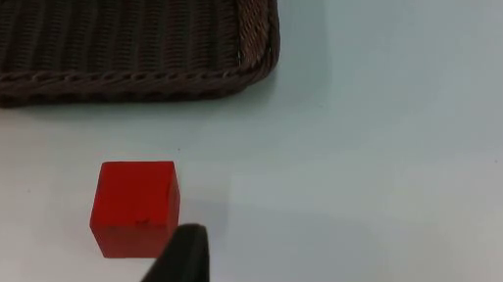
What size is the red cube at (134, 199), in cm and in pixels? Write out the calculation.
Actual size ~ 6.4 cm
Opposite edges: (134, 162), (134, 257)
Size in the image = 257 - 162 = 95 px
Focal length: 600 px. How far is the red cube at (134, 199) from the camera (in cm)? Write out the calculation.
Depth = focal length * actual size / size in the image = 600 * 6.4 / 95 = 40.4 cm
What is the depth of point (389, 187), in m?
0.44
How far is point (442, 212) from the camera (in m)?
0.42
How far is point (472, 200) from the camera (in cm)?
42.7
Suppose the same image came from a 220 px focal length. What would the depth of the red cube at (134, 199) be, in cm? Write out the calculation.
Depth = focal length * actual size / size in the image = 220 * 6.4 / 95 = 14.8 cm
